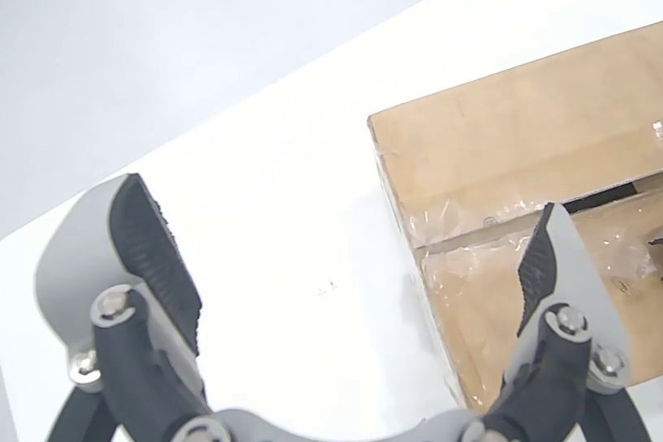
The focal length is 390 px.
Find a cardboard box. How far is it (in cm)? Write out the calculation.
Position in the image: (648, 119)
Endpoints: (556, 55), (660, 373)
Size in pixels = sqrt((660 - 556)^2 + (373 - 55)^2) = 335 px
Physical size: about 23.9 cm
Distance = focal length * physical size / size in pixels = 390 * 23.9 / 335 = 27.8 cm
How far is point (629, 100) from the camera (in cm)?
29.0
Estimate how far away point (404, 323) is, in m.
0.42
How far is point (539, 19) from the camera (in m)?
0.51
